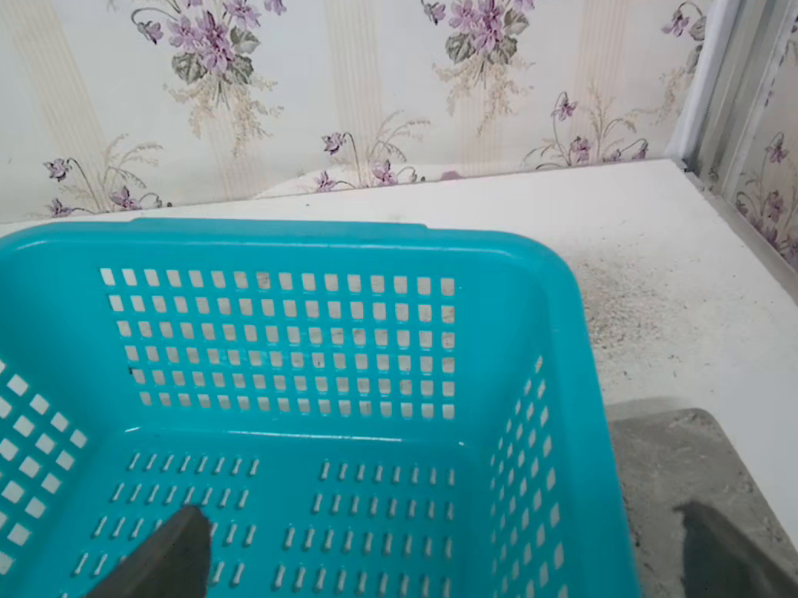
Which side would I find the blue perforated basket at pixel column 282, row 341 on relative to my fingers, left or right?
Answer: Left
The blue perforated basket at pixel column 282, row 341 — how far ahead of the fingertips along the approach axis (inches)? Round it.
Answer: 6 inches
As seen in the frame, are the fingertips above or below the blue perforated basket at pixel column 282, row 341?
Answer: Below
